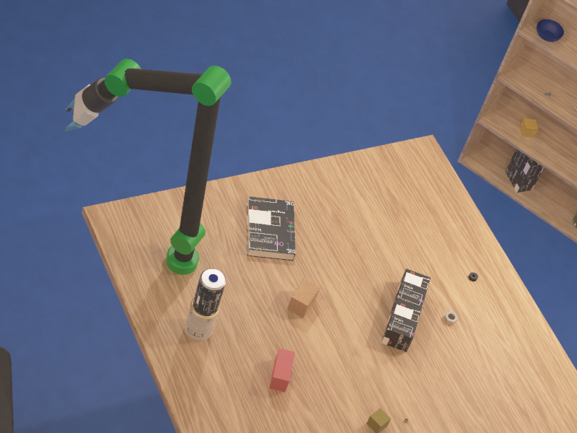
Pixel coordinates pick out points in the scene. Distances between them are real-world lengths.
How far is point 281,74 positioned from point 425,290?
1.912 m

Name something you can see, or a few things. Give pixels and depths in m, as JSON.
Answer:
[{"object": "can", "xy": [208, 293], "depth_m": 3.720}, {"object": "block", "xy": [379, 421], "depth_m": 3.796}]

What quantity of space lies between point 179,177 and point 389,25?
1249 millimetres

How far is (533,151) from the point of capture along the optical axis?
5451 millimetres

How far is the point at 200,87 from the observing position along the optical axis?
3492 mm

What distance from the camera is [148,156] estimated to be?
211.60 inches

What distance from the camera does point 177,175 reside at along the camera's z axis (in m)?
5.350

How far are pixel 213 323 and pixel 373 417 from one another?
18.64 inches

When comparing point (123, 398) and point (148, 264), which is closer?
point (148, 264)

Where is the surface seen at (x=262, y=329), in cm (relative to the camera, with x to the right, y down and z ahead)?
(-6.9, 29.7, 394.6)

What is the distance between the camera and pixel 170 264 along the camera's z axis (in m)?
3.986

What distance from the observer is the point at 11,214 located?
16.698 feet

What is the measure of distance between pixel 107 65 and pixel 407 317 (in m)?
2.080

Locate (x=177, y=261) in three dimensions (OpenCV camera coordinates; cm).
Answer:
(-29.4, 12.0, 398.4)

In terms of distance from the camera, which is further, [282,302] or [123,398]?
[123,398]

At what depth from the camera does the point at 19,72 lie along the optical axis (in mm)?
5499

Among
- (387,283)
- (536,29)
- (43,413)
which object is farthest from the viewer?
(536,29)

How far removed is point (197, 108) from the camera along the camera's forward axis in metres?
3.571
